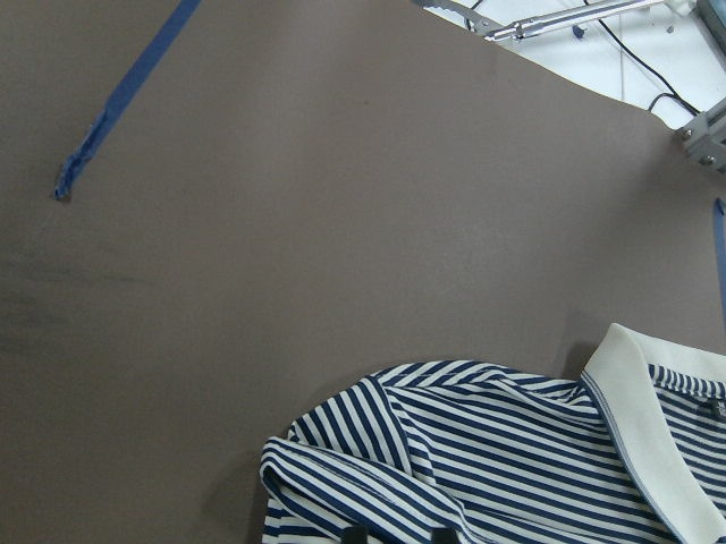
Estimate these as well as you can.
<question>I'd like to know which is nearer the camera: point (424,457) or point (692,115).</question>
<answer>point (424,457)</answer>
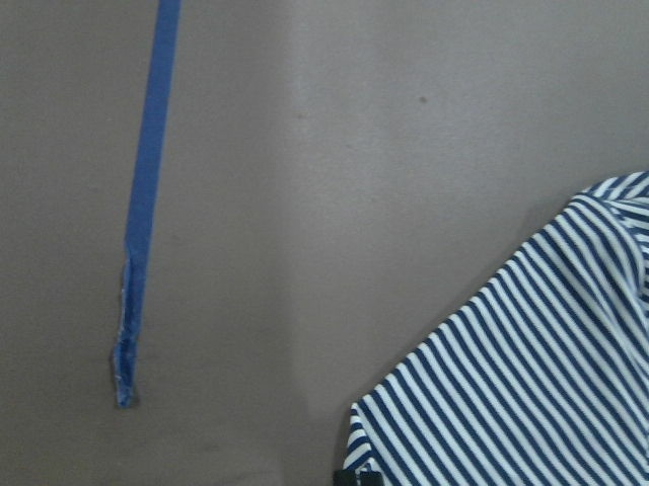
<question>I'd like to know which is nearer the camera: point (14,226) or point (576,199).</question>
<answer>point (14,226)</answer>
